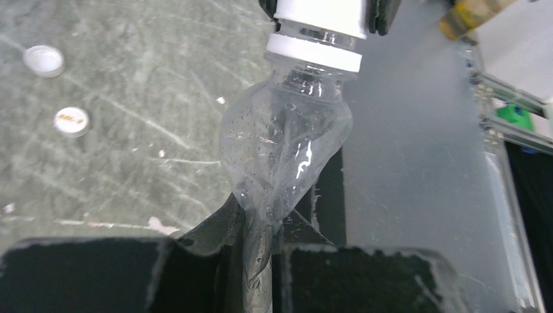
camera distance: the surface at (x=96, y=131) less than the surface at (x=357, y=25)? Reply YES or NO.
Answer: NO
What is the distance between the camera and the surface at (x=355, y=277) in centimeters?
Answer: Roughly 3.2 centimetres
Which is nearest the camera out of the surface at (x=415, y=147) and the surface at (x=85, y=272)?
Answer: The surface at (x=85, y=272)
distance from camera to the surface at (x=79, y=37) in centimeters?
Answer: Roughly 32.6 centimetres
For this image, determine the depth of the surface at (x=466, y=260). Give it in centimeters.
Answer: Roughly 48.6 centimetres
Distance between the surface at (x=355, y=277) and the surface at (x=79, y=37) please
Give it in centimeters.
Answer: Roughly 40.9 centimetres
